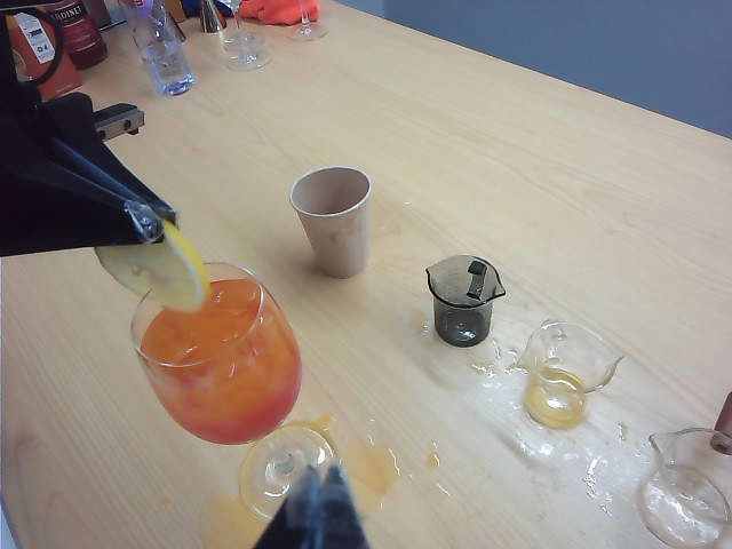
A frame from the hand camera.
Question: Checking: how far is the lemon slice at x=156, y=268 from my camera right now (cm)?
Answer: Approx. 24.4 cm

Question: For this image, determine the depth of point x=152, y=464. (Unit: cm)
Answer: Approx. 41.3 cm

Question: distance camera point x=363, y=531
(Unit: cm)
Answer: Approx. 36.5 cm

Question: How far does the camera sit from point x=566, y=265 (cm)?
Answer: Approx. 51.1 cm

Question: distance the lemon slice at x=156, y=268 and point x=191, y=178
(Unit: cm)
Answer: Approx. 46.5 cm

